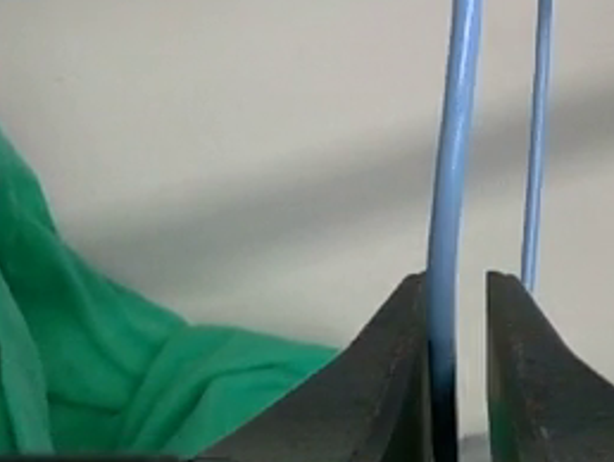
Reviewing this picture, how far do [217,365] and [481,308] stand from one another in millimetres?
159

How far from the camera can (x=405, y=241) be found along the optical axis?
0.532 meters

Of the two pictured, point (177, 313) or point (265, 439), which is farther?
point (177, 313)

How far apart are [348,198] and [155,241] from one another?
0.108 meters

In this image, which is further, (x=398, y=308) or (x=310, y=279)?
(x=310, y=279)

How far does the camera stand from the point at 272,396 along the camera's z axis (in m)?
0.444

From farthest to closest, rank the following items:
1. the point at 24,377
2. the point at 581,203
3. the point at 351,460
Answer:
the point at 581,203 → the point at 24,377 → the point at 351,460

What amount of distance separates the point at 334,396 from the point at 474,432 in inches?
16.64

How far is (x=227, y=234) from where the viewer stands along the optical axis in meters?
0.528

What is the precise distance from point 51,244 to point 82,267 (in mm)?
20

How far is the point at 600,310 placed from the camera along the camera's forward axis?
0.524 metres

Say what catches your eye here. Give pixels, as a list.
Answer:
- thin light-blue hanger (460, 75)

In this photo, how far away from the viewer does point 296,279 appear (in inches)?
20.51

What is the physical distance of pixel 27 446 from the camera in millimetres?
280

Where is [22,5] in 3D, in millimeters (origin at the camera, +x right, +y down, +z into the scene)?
(-162, -131, 570)

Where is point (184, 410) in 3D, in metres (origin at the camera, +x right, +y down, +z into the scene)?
(-0.052, 0.079, 0.430)

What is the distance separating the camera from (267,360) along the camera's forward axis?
1.490 feet

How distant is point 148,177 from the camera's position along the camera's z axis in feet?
1.762
